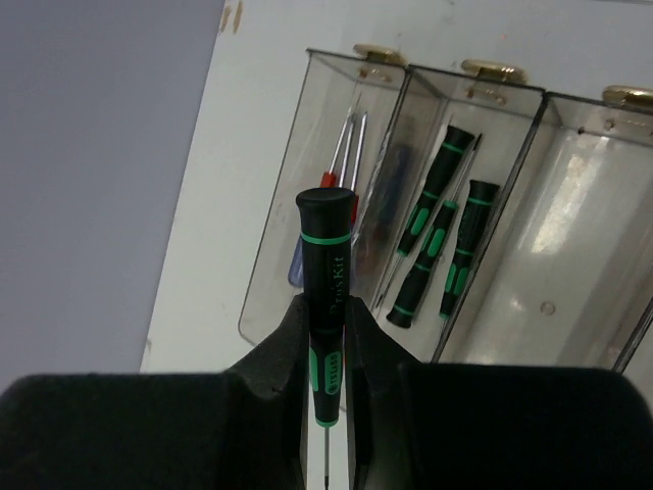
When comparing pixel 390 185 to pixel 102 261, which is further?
pixel 102 261

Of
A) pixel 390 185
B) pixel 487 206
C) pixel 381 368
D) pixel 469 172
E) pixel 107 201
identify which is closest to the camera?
pixel 381 368

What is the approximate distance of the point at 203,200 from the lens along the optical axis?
442 millimetres

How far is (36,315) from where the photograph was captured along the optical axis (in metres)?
0.397

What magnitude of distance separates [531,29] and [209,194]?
12.88 inches

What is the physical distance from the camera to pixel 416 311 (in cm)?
30.4

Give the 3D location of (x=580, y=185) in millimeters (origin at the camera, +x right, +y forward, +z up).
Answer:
(150, 241, 38)

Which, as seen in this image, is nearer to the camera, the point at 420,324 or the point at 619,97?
the point at 619,97

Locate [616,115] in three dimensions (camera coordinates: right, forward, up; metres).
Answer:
(0.137, 0.191, 0.063)

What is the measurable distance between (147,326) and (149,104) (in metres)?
0.269

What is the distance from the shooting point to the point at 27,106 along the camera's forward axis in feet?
1.065

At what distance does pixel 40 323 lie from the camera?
402 millimetres

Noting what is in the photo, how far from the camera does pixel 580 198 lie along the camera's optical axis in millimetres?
241

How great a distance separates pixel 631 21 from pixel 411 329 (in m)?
0.234

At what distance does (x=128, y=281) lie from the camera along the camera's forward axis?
1.505 ft

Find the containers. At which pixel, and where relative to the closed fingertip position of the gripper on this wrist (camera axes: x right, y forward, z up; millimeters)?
(583, 255), offset (154, 92, 18)

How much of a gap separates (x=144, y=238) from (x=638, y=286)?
0.450 metres

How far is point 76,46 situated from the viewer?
33.3 centimetres
